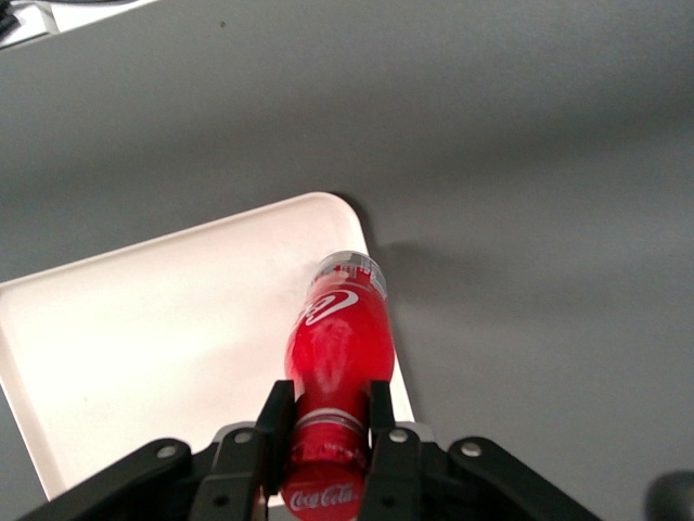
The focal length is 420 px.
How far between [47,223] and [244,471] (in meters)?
0.382

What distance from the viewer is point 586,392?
0.347 metres

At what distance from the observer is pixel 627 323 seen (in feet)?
1.098

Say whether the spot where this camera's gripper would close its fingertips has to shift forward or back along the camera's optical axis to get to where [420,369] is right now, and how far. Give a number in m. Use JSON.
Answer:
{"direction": "forward", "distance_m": 0.203}

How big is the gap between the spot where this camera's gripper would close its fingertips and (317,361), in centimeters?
1.6

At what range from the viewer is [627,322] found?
334mm

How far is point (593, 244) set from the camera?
0.328 metres

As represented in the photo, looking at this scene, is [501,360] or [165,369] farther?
[165,369]

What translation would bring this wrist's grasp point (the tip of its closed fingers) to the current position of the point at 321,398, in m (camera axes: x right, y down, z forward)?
(-0.001, -0.007, -0.015)

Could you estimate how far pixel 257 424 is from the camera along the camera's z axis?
120 millimetres

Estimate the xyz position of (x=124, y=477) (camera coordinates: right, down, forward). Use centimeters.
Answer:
(-5.3, 5.0, 9.5)

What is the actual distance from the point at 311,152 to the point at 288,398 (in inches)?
9.45

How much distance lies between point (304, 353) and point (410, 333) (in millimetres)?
205

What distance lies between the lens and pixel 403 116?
1.076ft

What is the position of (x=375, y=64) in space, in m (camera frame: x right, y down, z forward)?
(0.018, -0.153, 0.324)

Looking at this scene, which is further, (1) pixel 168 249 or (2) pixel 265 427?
(1) pixel 168 249

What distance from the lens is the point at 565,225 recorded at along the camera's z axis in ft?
1.075

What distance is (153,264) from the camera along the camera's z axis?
0.368 metres

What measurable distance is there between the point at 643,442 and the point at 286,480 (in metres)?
0.361

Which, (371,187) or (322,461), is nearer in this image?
(322,461)

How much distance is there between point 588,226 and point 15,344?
523 millimetres

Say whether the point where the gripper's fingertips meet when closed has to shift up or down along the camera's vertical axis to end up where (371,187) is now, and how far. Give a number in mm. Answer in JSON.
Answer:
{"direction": "up", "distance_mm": 113}

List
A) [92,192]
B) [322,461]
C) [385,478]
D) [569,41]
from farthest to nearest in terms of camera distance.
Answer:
[92,192] → [569,41] → [322,461] → [385,478]

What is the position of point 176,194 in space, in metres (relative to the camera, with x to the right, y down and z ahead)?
(-0.151, -0.057, 0.357)

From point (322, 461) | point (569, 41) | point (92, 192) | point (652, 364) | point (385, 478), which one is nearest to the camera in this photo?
point (385, 478)

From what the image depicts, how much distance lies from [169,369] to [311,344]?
0.897 ft

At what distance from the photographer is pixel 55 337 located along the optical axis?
0.390 m
